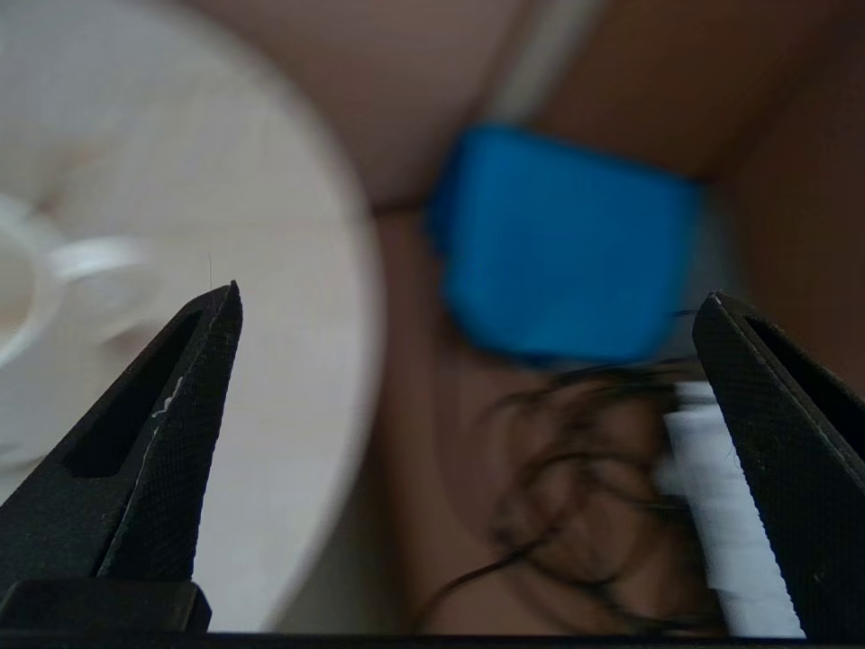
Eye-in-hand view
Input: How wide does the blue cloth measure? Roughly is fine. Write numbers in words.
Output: Three hundred twenty-three millimetres.
